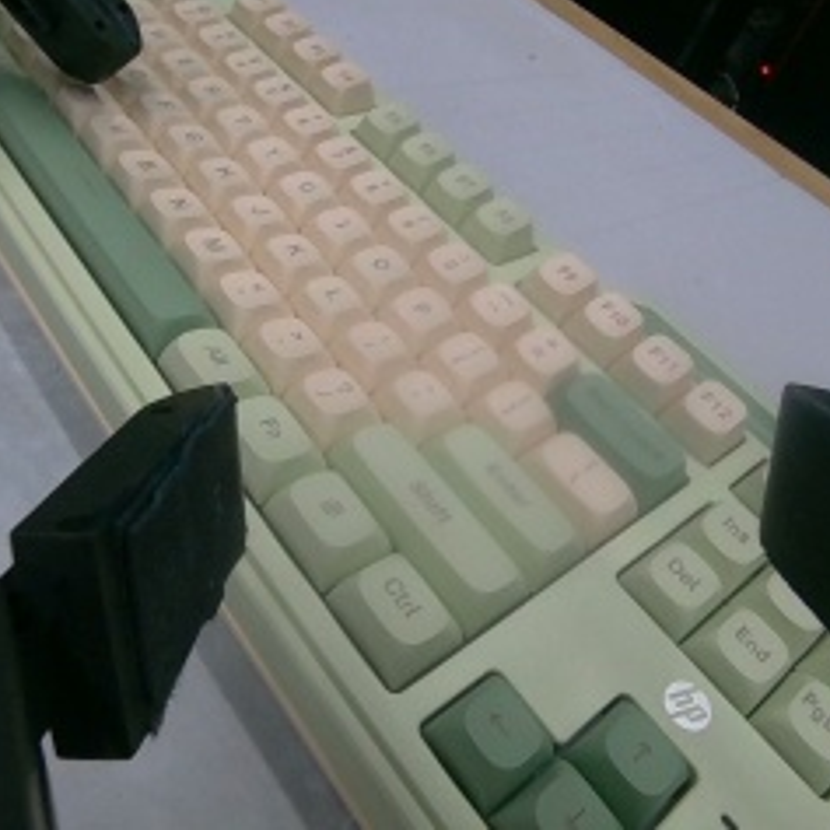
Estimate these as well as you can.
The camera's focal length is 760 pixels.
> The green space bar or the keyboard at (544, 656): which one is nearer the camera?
the keyboard
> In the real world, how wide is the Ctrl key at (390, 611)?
roughly 16 millimeters
